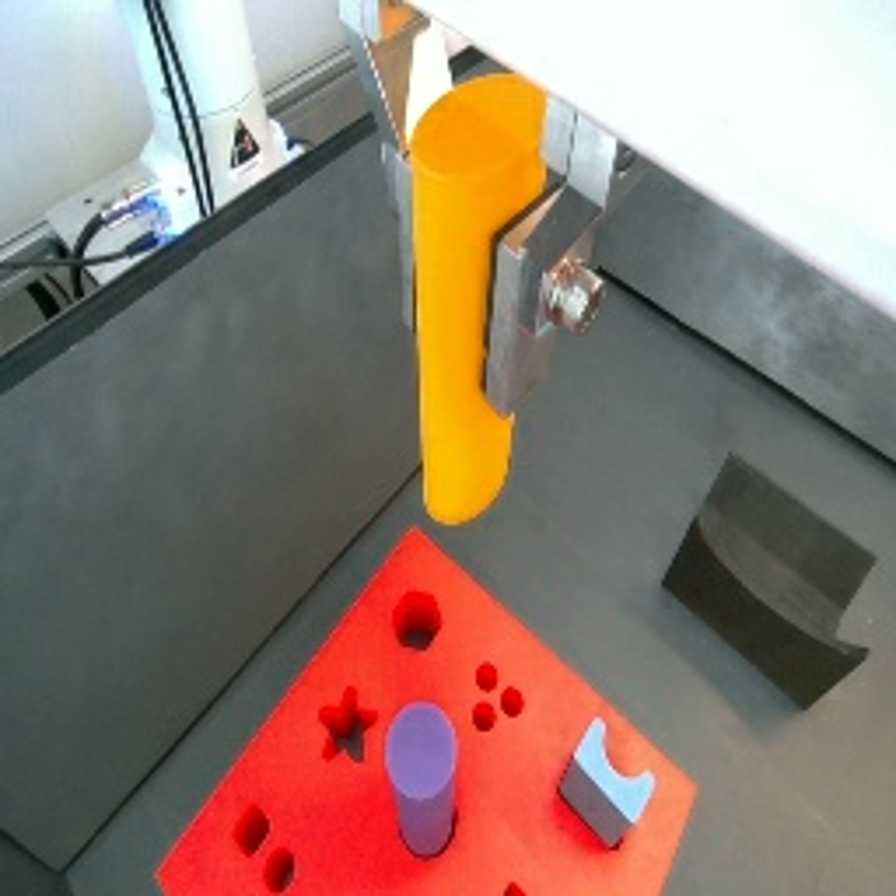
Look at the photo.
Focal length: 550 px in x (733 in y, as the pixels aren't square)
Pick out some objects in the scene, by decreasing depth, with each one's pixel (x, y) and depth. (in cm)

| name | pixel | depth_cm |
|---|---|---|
| black curved block | [757, 565] | 45.3 |
| red board with holes | [306, 806] | 33.0 |
| light blue block | [610, 803] | 28.7 |
| purple cylinder | [421, 754] | 24.8 |

